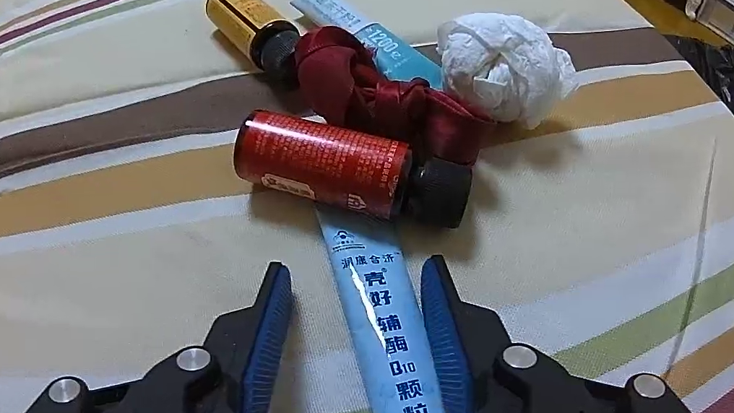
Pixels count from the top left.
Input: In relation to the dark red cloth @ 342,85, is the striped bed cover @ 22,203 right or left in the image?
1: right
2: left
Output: 2
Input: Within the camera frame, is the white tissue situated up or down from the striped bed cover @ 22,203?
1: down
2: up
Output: 2
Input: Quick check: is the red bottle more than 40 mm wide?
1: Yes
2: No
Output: 2
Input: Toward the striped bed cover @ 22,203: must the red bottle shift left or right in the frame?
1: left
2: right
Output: 1
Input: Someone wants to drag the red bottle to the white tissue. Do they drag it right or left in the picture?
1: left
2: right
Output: 2
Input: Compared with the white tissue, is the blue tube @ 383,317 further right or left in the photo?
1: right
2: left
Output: 2
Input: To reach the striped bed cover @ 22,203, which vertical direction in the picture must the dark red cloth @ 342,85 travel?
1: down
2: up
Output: 1
